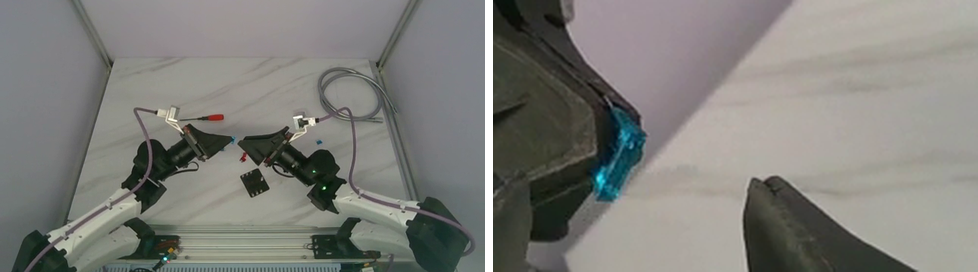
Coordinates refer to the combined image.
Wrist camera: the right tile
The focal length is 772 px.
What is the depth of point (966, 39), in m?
0.54
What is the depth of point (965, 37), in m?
0.54
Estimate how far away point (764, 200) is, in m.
0.13
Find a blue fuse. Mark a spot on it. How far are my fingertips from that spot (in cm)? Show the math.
Where the fingertips would meet: at (621, 192), depth ≈ 14.9 cm
Blue fuse: at (622, 157), depth ≈ 16.7 cm
Ahead = object depth - fingertip depth = 16.7 - 14.9 = 1.8 cm
Right of the fingertips ≈ 0.0 cm
Down from the fingertips ≈ -0.5 cm
Distance = √(ahead² + right² + down²) = √(1.8² + 0.0² + (-0.5)²) = 1.9 cm
